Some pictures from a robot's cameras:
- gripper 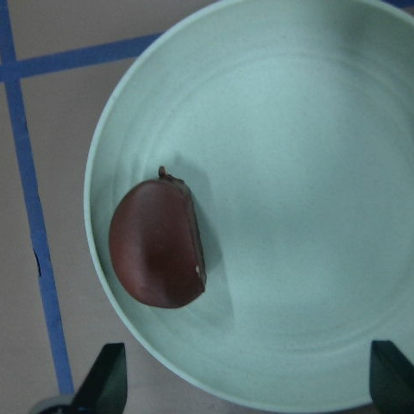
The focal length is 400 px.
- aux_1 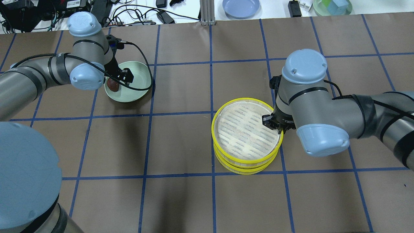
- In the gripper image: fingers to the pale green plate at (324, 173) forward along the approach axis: 4.7 centimetres
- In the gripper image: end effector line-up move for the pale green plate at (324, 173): right by 4.3 centimetres, then up by 7.1 centimetres
